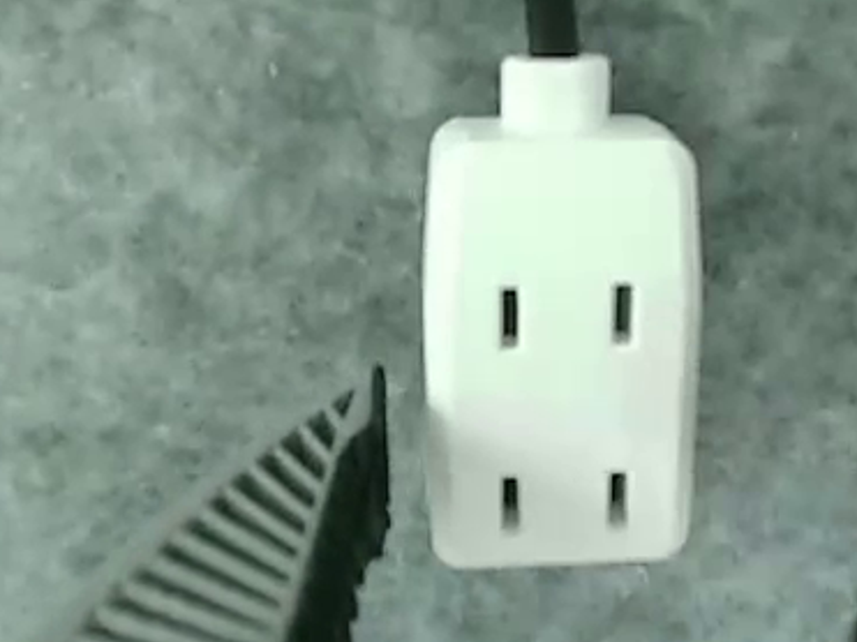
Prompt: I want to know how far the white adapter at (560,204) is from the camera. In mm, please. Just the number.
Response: 109

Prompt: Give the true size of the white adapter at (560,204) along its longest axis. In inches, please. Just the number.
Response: 2.3

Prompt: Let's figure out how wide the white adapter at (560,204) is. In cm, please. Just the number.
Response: 3.0

